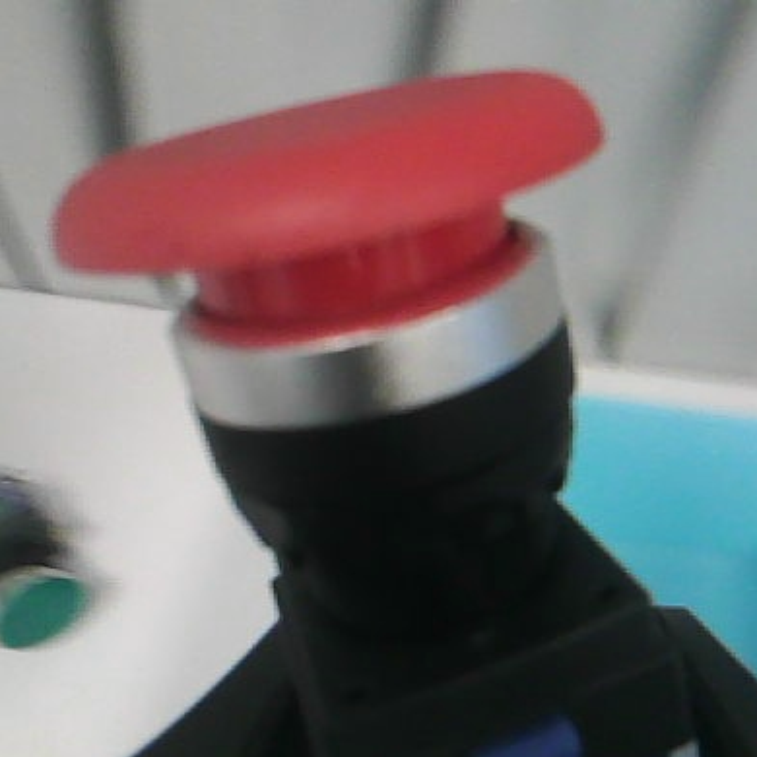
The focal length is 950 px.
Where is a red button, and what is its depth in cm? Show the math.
Pixel: (336, 214)
Endpoints: (95, 269), (576, 162)
Size in the image = sqrt((576 - 95)^2 + (269 - 162)^2) = 493 px
Real size: about 4.0 cm
Depth = focal length * real size / size in the image = 950 * 4.0 / 493 = 7.7 cm
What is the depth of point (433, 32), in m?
0.387
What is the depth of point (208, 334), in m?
0.080
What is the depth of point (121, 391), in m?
0.496
